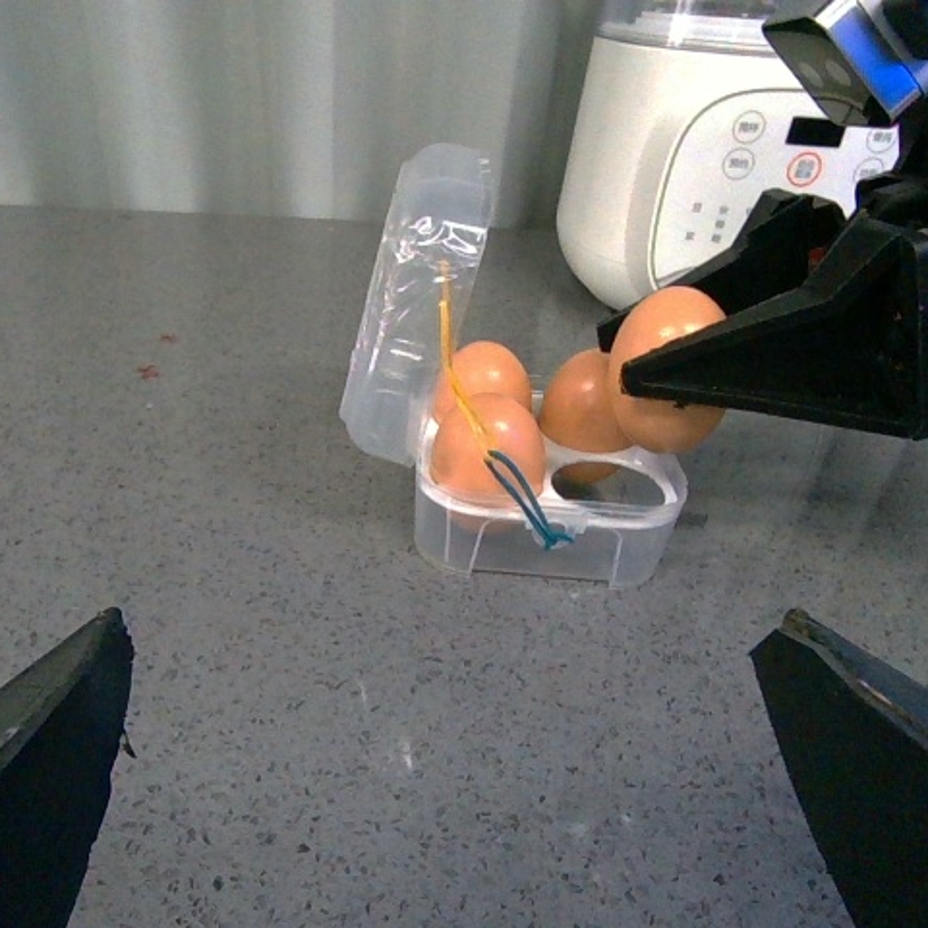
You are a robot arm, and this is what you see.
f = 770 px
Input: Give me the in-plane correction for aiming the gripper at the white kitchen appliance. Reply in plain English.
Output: Move the gripper 0.165 m to the right and 0.029 m up.
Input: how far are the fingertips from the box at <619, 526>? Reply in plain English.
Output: approx 0.180 m
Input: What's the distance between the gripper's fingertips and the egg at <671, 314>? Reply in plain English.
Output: The egg at <671, 314> is 0.182 m away.
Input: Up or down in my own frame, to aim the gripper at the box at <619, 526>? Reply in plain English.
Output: In the gripper's own frame, the vertical direction toward the box at <619, 526> is down.
